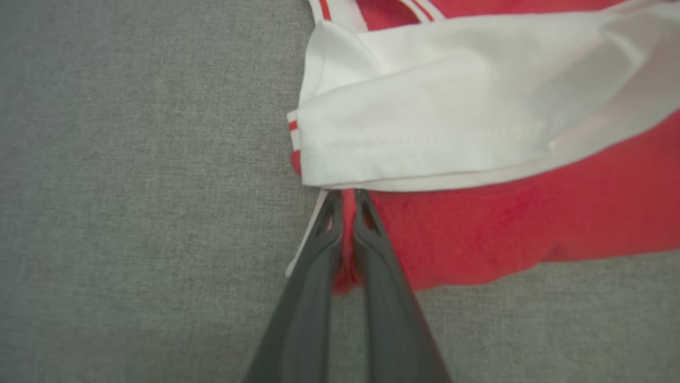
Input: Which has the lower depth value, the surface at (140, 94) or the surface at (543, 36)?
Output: The surface at (543, 36).
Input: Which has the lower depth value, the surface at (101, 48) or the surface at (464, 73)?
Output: The surface at (464, 73).
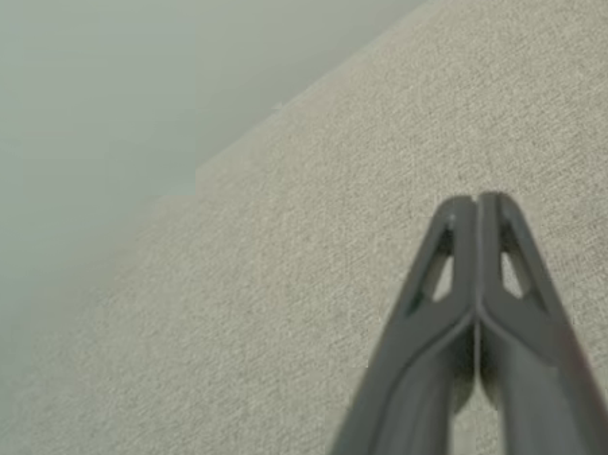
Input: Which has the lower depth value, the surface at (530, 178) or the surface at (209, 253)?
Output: The surface at (530, 178).
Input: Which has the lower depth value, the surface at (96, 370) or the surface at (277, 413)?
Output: The surface at (277, 413).
